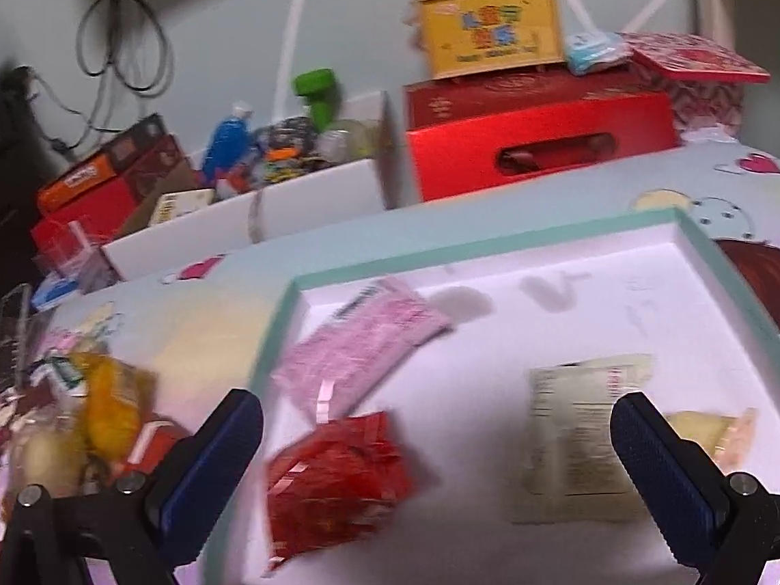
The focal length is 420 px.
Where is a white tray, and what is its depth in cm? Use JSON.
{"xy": [643, 282], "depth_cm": 25.3}
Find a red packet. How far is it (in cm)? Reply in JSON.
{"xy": [336, 486], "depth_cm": 15.7}
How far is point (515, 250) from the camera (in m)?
0.286
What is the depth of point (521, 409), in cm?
20.8
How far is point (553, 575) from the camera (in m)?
0.136
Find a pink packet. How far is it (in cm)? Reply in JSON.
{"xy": [332, 368], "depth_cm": 21.6}
